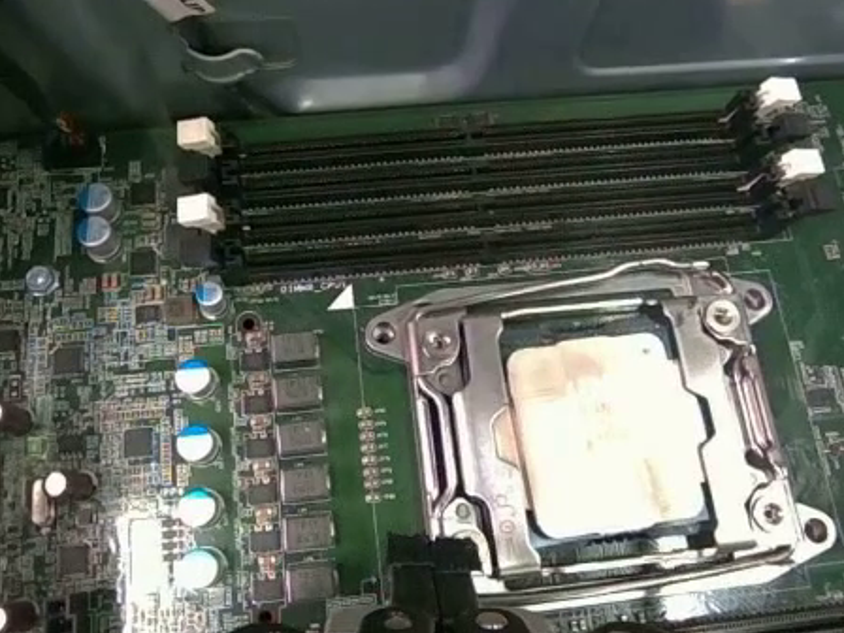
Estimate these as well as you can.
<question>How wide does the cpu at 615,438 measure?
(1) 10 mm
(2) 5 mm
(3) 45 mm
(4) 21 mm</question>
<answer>(3)</answer>
